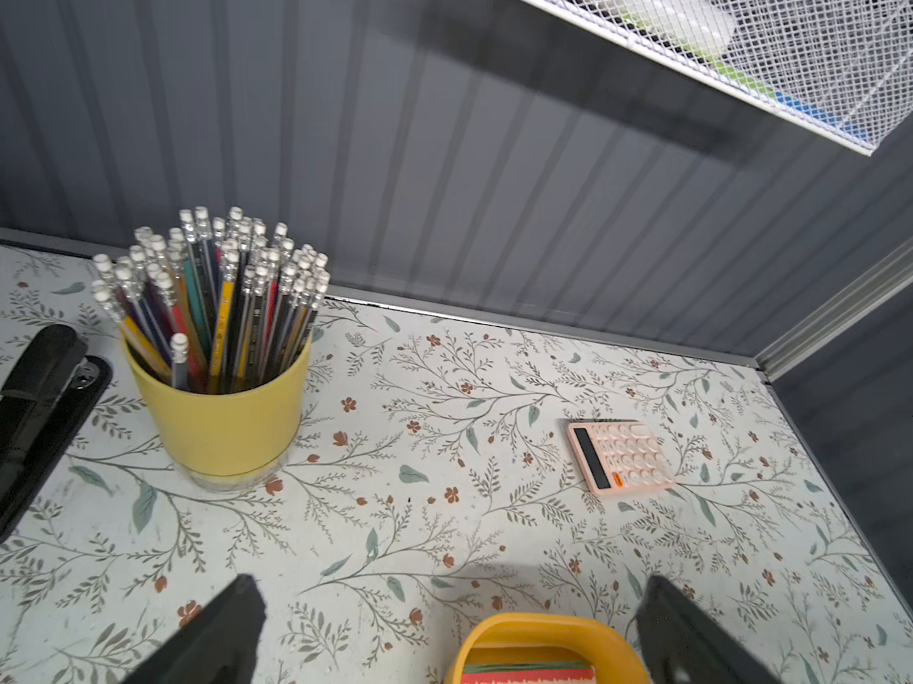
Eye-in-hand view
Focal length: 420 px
(1) How far do I shift left or right to line up with the black stapler @ <56, 381>?
Options: right: 30.8 centimeters | left: 30.8 centimeters
Solution: left: 30.8 centimeters
(2) If the end effector travels 40 centimeters straight along where it's pointed, does it stop short of the black stapler @ <56, 381>?
Options: No | Yes
Solution: No
